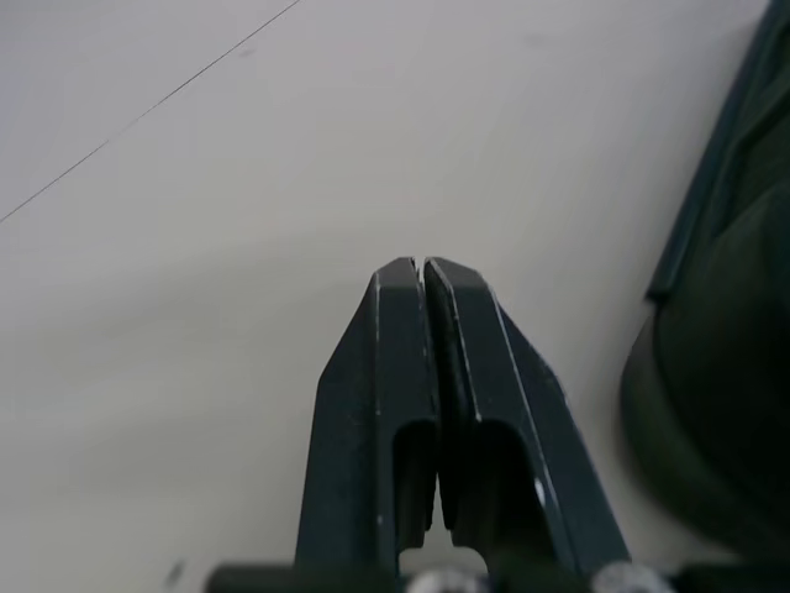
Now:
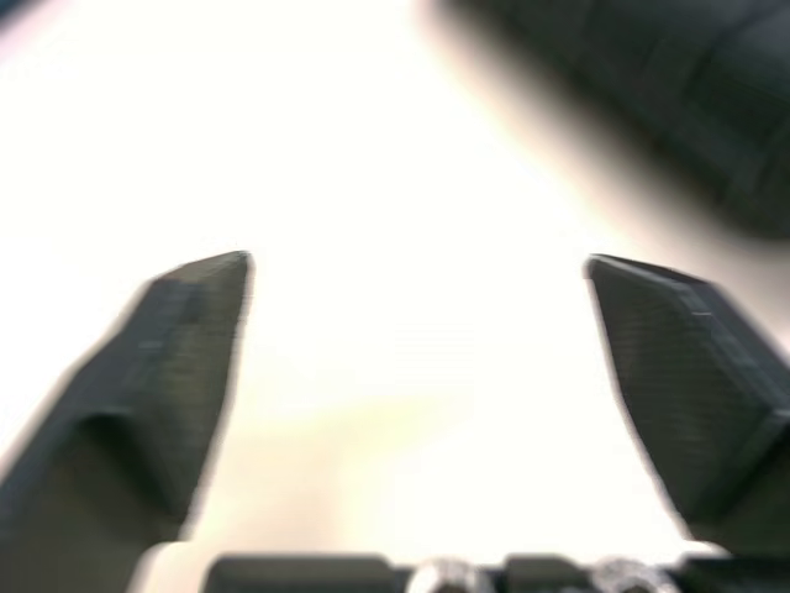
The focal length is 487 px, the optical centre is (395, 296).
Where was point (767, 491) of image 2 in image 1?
on the gripper
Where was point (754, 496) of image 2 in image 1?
on the gripper
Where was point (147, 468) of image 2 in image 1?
on the gripper
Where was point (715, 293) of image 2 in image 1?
on the gripper
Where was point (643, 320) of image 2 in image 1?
on the gripper
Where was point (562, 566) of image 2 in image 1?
on the gripper
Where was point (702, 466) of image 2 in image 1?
on the gripper
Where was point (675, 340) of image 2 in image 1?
on the gripper
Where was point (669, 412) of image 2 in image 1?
on the gripper
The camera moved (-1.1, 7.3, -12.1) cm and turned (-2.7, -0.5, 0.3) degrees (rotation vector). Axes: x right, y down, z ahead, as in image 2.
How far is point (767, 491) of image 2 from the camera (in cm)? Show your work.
Same point in image 1: it moves with the camera, so can't triangulate
Depth ≈ 5.8 cm
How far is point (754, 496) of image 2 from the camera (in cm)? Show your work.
Same point in image 1: it moves with the camera, so can't triangulate
Depth ≈ 5.9 cm
